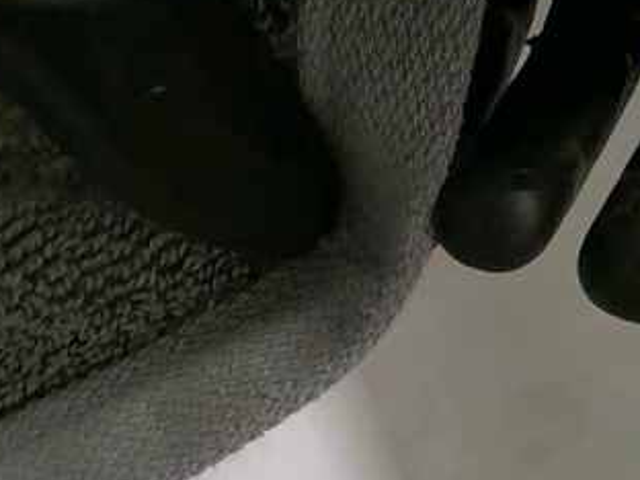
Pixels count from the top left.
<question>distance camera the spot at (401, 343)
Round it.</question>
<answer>Close to 0.59 m.</answer>
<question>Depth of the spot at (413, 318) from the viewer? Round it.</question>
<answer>That's 0.58 m.</answer>
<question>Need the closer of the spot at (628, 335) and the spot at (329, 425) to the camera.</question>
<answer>Closer: the spot at (628, 335)</answer>
